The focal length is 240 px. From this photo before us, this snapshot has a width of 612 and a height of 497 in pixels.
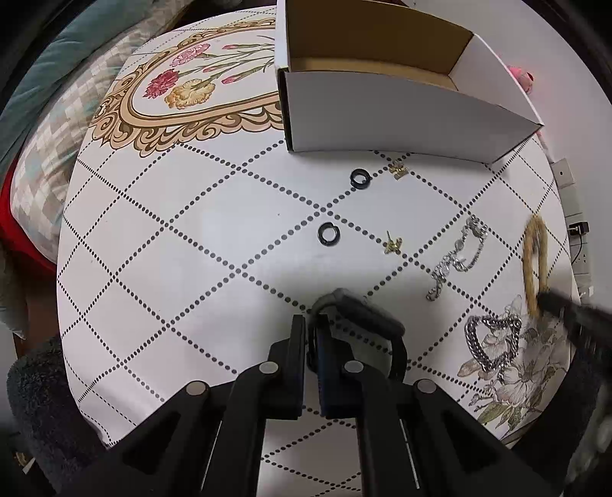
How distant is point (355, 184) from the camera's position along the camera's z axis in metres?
0.149

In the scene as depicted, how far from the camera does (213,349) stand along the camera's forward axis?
134 mm

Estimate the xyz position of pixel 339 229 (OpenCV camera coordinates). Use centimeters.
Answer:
(2.0, -1.9, 14.5)

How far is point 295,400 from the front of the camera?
2.64 inches

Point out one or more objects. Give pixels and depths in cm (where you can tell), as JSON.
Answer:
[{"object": "round table", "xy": [172, 268], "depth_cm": 14.0}, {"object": "thick silver chain", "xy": [492, 342]}, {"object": "thin silver chain", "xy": [457, 262]}, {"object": "black bracelet", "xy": [367, 312]}, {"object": "open white cardboard box", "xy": [398, 103], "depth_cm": 11.3}]

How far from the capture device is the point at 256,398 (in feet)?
0.202

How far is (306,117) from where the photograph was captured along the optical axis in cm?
12.2

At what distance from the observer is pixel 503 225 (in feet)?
0.489

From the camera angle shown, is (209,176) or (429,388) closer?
(429,388)

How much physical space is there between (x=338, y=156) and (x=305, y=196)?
3.9cm

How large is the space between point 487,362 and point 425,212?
0.134 meters

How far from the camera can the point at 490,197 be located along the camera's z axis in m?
0.151

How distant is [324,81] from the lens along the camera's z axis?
0.095 meters

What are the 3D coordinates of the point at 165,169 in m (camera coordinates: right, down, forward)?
(-0.111, -0.070, 0.148)

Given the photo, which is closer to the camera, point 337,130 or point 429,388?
point 429,388

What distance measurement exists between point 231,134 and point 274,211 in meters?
0.073

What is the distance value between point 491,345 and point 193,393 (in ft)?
0.667

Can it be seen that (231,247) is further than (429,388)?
Yes
